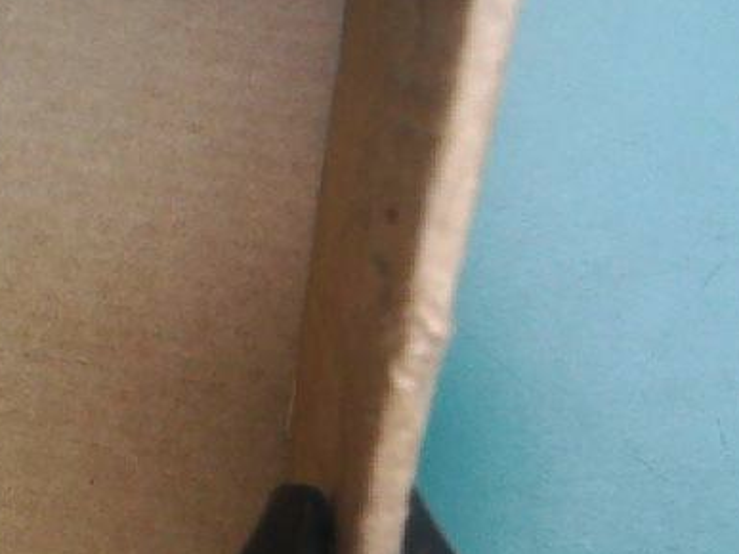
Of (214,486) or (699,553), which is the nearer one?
(214,486)

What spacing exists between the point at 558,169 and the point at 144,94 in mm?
135

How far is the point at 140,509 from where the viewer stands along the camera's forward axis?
0.610 ft

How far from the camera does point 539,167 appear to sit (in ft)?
0.89

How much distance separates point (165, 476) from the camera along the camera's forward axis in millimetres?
185

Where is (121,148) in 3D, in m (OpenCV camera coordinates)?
(-0.047, -0.024, 0.176)

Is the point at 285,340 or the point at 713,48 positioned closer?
the point at 285,340

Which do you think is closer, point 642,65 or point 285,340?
point 285,340

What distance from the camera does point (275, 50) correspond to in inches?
6.85

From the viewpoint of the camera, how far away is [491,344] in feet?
0.88

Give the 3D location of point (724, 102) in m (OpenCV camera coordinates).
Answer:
(0.098, -0.048, 0.269)

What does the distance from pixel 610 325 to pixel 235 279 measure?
129 millimetres

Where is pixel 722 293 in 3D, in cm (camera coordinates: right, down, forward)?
(9.8, 0.5, 26.7)

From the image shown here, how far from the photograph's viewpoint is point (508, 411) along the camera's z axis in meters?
0.27

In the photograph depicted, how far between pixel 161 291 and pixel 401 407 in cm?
10.8

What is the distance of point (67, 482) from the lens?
0.18 m

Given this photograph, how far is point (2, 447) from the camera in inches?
7.23

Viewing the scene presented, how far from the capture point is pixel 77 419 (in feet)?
0.60

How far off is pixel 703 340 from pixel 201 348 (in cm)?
15.2

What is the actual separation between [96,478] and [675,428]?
16.1 centimetres

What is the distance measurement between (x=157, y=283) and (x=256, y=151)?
32mm
